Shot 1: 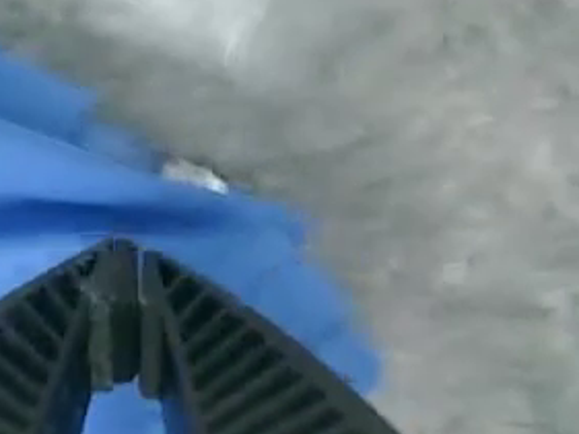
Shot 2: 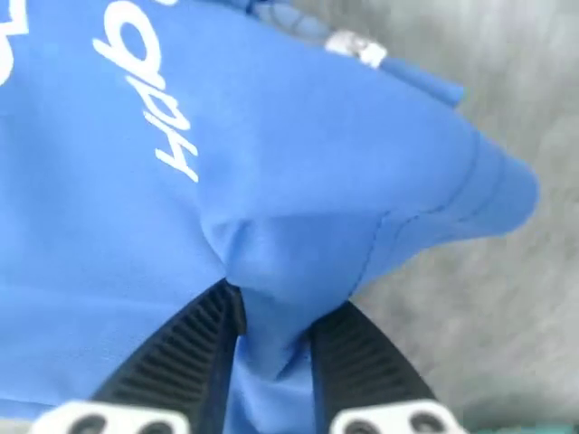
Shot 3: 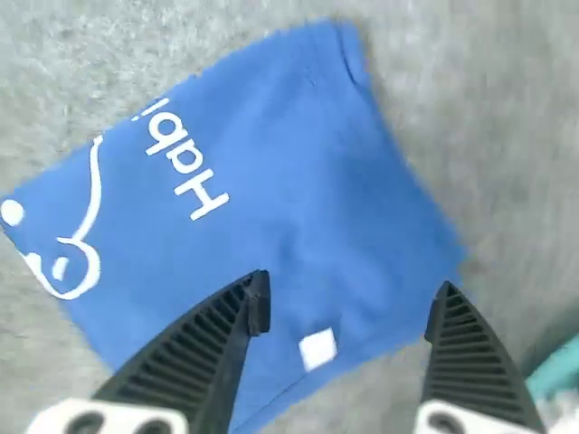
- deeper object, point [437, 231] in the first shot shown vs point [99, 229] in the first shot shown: point [437, 231] in the first shot shown
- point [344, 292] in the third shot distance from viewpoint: 21.3 centimetres
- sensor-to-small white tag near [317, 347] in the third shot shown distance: 21.6 centimetres
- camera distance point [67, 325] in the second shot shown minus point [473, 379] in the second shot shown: -3.1 centimetres
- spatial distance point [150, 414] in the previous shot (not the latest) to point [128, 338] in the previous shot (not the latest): 9.3 centimetres
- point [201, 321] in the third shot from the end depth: 11.8 centimetres
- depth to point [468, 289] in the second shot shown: 16.7 centimetres
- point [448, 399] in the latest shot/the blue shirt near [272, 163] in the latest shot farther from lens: the blue shirt near [272, 163] in the latest shot
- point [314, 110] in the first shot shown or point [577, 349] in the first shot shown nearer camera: point [314, 110] in the first shot shown
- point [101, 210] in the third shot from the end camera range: 14.1 centimetres
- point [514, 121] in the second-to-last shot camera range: 14.1 centimetres
